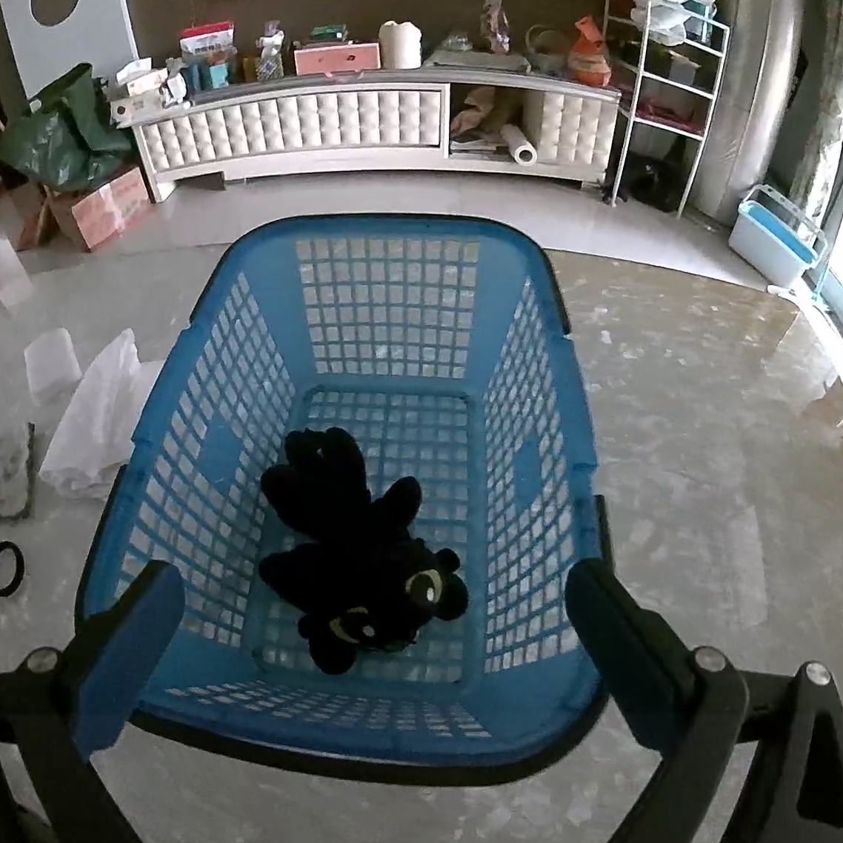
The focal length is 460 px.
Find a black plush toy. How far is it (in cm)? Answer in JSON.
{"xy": [367, 564], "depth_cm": 20.2}
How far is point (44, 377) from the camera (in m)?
0.35
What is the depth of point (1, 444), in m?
0.32
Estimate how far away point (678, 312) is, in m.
0.38
